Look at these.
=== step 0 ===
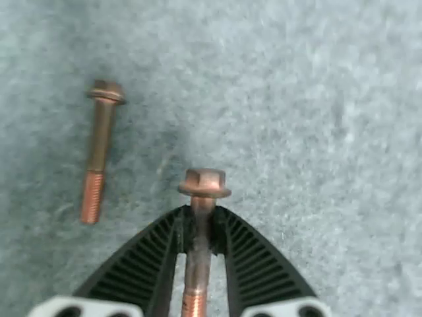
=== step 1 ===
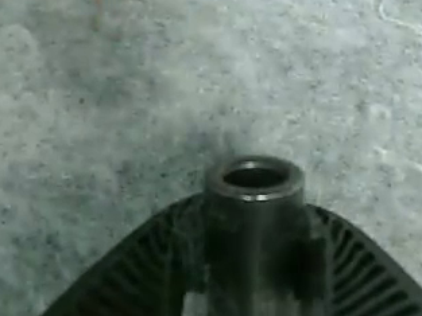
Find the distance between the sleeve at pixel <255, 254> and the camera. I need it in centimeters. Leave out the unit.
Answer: 11.4
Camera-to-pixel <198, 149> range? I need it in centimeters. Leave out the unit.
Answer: 16.8
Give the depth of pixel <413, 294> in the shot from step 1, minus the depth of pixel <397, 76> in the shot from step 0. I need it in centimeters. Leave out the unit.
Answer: -5.8
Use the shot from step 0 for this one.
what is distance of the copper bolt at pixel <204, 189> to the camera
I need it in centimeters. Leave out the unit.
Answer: 11.5
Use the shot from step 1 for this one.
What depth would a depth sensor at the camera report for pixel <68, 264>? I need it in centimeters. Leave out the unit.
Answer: 14.8
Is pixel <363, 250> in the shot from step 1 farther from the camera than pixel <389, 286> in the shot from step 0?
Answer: No.
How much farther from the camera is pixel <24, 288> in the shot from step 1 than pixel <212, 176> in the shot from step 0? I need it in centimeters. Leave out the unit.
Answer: 2.6
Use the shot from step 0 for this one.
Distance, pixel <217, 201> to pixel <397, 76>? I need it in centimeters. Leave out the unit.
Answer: 11.4
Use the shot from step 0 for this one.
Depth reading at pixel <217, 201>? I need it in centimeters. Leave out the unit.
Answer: 15.4
